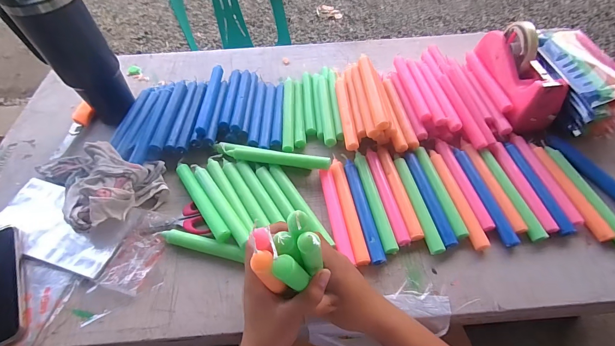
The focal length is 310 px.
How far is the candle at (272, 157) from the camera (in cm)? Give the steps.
Edges: (214, 148), (331, 165)
Real span ≈ 18.2 cm
Apparent span = √((331 - 214)² + (165 - 148)²) = 118 px
Depth = focal length · real span / apparent span = 310 · 18.2 / 118 = 47.8 cm
